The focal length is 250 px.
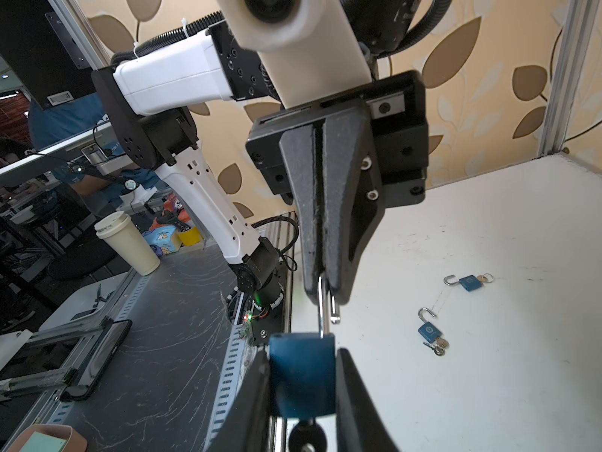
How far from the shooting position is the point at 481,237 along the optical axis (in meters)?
0.518

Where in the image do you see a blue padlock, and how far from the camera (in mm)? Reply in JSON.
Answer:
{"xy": [302, 383], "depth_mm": 90}

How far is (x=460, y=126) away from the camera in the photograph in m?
0.666

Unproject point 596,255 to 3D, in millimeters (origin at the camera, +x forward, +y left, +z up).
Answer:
(420, -498, -46)

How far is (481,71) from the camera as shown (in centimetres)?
59.3

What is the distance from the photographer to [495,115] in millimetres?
649

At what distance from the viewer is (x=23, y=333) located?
2.334ft

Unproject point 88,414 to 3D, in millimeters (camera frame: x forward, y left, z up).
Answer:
(504, 410, -340)

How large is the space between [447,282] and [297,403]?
46.8 cm

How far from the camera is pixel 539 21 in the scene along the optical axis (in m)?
0.538

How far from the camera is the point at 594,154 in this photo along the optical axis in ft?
1.894

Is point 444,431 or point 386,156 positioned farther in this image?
point 444,431

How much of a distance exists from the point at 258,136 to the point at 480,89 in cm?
71.9

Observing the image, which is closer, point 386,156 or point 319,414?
point 319,414

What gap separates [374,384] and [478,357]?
0.154 metres

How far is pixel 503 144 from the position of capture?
693 millimetres

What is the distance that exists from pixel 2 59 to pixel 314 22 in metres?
0.878

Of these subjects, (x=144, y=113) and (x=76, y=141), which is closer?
(x=144, y=113)
